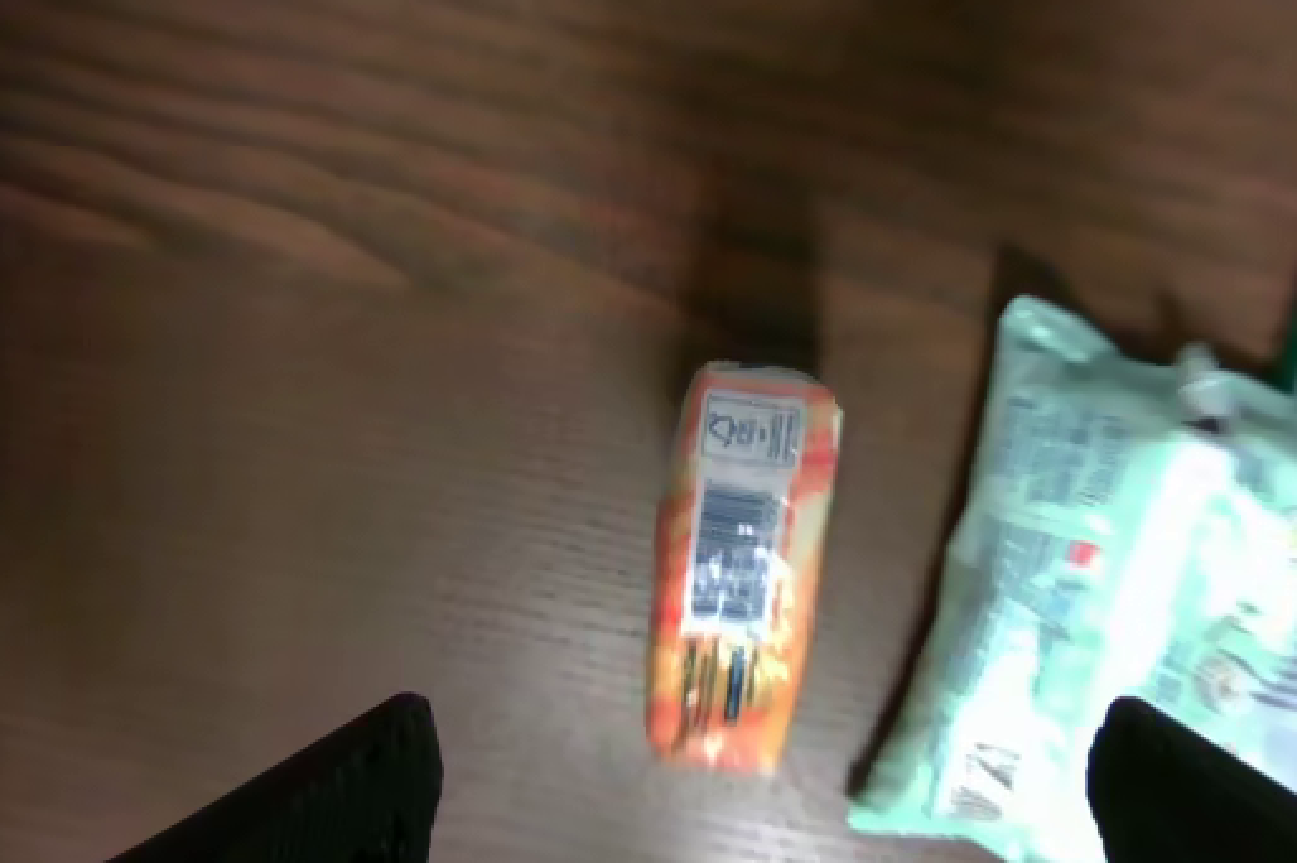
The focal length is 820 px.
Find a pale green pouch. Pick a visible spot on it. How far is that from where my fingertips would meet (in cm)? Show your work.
Where the fingertips would meet: pixel (750, 743), depth: about 9.5 cm
Pale green pouch: pixel (1106, 606), depth: about 17.2 cm
Ahead = object depth - fingertip depth = 17.2 - 9.5 = 7.7 cm
Right of the fingertips: about 7.4 cm
Down from the fingertips: about -0.2 cm
Total distance = sqrt(ahead^2 + right^2 + down^2) = sqrt(7.7^2 + 7.4^2 + (-0.2)^2) = 10.7 cm
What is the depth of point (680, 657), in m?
0.148
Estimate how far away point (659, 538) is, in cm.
14.9
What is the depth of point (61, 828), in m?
0.212
